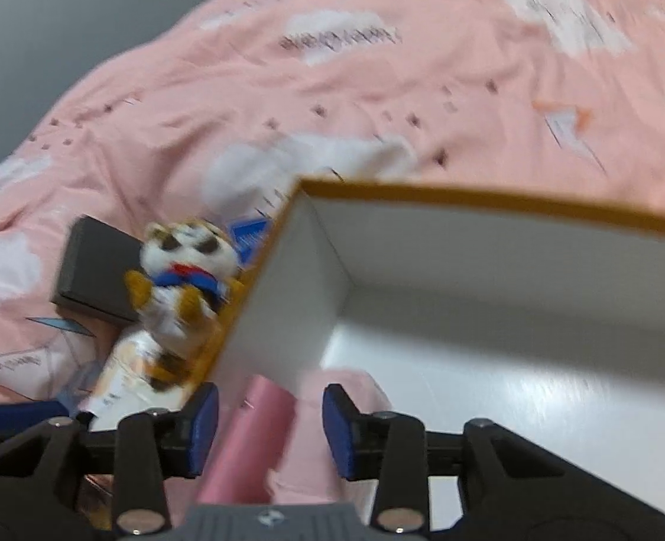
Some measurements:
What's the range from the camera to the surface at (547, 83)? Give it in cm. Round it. 42 centimetres
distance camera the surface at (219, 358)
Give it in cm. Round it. 21 centimetres
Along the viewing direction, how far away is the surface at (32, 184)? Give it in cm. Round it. 41 centimetres
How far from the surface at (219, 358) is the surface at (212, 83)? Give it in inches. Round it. 16 inches
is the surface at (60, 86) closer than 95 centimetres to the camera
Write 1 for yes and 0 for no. 0
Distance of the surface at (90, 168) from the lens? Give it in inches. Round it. 15 inches
